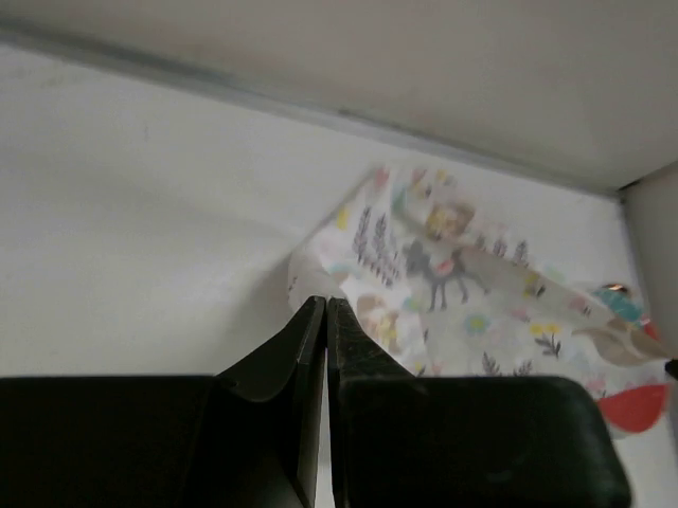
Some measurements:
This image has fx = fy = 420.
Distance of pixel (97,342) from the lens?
0.376 m
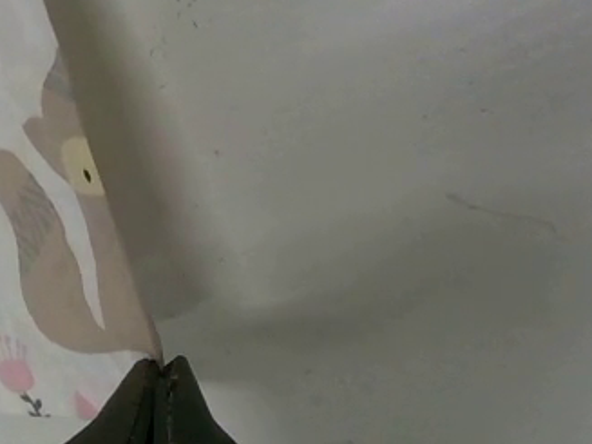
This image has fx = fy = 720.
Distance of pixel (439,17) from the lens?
0.128 m
